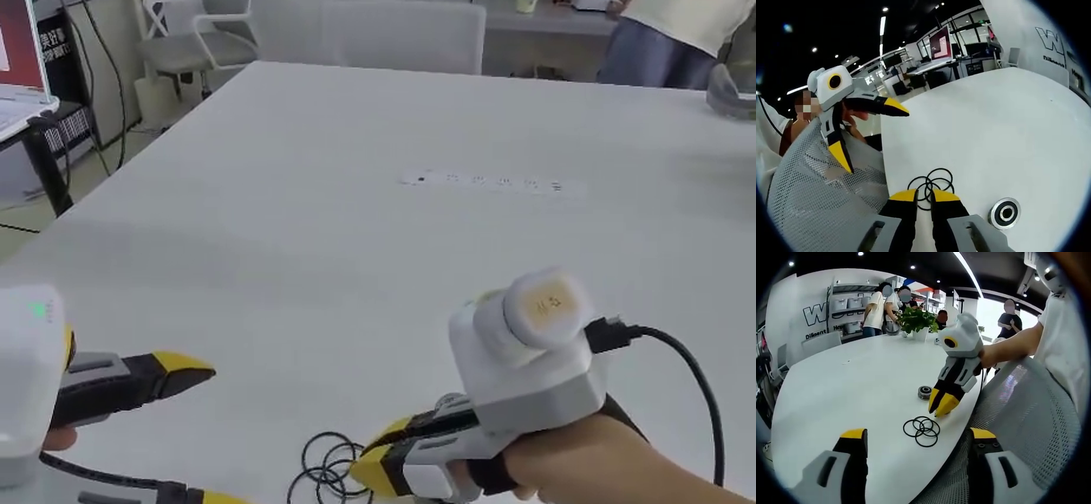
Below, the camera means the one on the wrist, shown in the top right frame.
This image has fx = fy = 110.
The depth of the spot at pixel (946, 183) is 16 cm.
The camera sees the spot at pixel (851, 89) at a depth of 16 cm.
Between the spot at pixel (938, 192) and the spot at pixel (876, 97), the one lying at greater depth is the spot at pixel (876, 97).
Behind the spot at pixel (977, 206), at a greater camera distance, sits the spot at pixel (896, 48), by 385 cm.
